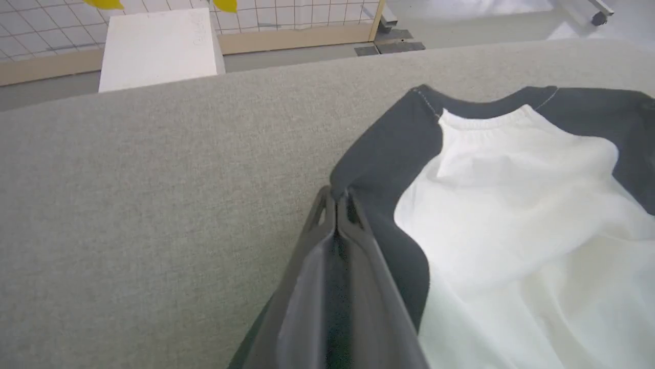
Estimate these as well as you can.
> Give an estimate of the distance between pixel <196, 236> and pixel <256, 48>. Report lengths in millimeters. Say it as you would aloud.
Six hundred eighty-four millimetres
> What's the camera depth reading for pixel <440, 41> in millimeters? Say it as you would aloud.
Eight hundred thirty-six millimetres
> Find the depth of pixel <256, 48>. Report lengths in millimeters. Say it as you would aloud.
Seven hundred ten millimetres
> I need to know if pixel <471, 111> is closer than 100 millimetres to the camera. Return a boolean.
False
